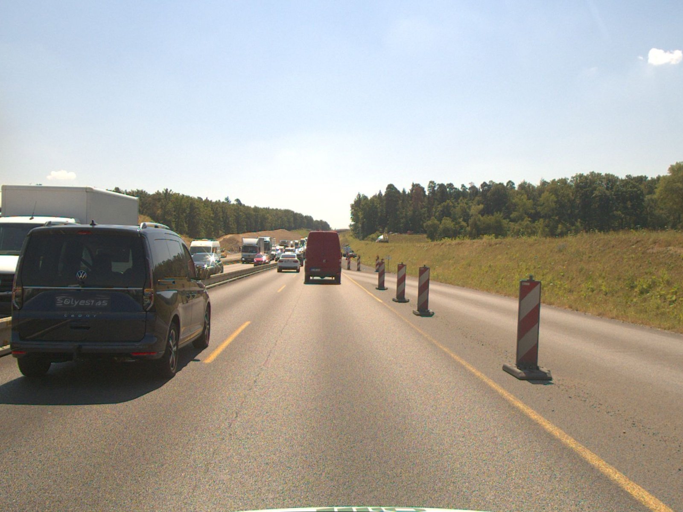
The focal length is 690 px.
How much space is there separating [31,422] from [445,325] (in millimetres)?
10123

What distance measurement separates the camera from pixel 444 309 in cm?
1952

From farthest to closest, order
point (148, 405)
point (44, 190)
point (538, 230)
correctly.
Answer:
point (538, 230)
point (44, 190)
point (148, 405)

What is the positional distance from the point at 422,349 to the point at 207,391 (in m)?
4.52

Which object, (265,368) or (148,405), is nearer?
(148,405)

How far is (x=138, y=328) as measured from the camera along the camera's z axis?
6882 mm

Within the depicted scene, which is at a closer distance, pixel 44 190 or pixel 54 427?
pixel 54 427

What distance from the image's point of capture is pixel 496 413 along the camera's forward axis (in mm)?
6663

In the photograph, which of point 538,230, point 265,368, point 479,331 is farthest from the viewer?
point 538,230

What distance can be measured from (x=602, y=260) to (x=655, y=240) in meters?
2.87

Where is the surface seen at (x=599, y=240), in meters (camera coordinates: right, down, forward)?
(12.72, -0.70, 34.13)

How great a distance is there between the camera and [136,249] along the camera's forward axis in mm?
7104

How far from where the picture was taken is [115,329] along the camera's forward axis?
681 centimetres

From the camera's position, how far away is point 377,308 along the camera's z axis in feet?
65.5

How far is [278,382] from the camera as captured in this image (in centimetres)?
819

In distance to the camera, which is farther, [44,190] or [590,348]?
[44,190]

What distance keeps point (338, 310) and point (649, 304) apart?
10.8 m

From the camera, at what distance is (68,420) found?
247 inches

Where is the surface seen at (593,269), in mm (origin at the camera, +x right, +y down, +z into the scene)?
(10905, 566, 29993)

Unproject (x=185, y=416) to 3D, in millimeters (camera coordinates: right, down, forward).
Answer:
(-1470, 1436, 6474)

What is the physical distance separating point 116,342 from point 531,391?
14.9ft

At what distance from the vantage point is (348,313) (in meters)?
17.8

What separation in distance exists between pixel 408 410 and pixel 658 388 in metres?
3.32
